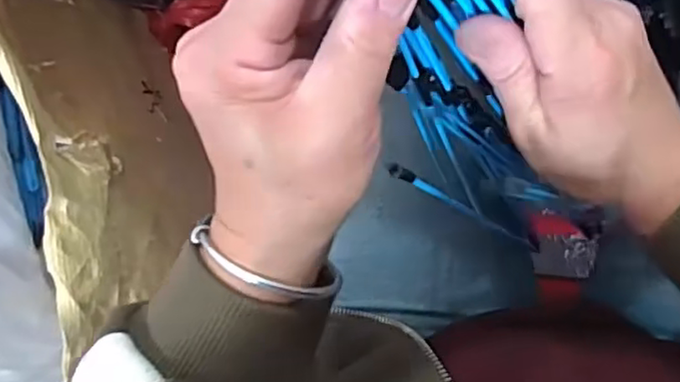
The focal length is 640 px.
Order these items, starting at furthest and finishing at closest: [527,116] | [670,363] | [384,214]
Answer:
[384,214] > [670,363] > [527,116]

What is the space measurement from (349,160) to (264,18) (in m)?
0.051

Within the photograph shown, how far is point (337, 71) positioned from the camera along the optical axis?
0.197 metres

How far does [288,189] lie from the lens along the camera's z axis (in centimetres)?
21.1

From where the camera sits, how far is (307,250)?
0.233 m

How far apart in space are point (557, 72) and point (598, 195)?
0.178 feet

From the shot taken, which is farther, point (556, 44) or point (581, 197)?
point (581, 197)

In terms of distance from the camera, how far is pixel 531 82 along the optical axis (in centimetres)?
21.5

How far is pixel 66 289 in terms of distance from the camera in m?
0.398

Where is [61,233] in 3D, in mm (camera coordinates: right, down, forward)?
(-155, 23, 394)

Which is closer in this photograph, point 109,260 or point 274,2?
point 274,2

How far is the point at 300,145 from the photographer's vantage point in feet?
0.664

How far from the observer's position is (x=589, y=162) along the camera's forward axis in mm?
217

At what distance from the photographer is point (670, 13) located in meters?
0.668

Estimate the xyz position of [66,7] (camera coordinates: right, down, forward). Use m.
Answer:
(-0.194, -0.134, 0.491)

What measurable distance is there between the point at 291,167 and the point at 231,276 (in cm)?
5.6

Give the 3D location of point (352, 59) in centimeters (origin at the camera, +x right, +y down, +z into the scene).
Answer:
(0.4, -4.0, 19.6)

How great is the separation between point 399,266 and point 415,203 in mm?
40

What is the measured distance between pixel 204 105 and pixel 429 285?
0.231 m

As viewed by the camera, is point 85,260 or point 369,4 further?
point 85,260

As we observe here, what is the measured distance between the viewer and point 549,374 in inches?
10.44

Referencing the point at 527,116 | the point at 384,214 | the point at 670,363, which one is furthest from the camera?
the point at 384,214

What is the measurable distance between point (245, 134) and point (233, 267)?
5.7cm
